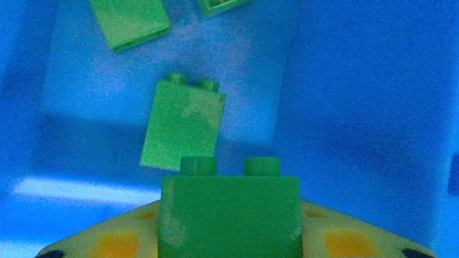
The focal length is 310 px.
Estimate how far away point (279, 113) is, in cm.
18.0
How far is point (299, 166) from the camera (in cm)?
15.5
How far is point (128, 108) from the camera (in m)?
0.166
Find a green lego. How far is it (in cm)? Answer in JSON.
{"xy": [230, 229], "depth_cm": 6.7}
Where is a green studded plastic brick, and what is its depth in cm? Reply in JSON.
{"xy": [125, 1], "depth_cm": 14.8}
